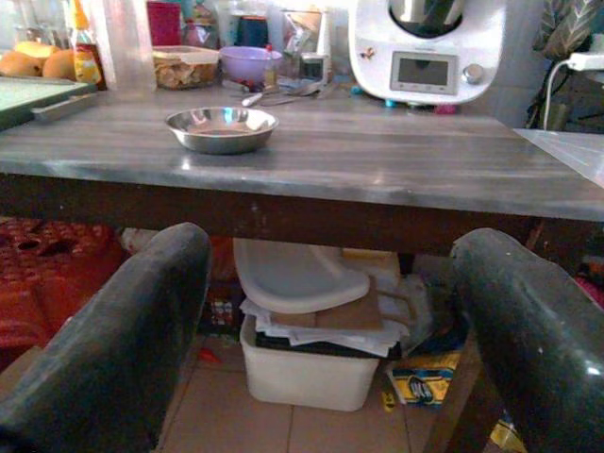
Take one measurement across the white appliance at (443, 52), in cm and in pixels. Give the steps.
True span ≈ 28.5 cm
Edge pixels: (348, 52), (501, 52)
Span in the image = 501 - 348 = 153 px
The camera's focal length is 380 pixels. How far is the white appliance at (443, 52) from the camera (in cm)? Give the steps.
Depth = focal length · true span / span in the image = 380 · 28.5 / 153 = 70.8 cm
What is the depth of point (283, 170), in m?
0.419
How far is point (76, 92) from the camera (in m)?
0.638
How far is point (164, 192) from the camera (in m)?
0.438
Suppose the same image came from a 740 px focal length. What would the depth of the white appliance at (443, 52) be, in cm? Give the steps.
Depth = focal length · true span / span in the image = 740 · 28.5 / 153 = 137.8 cm
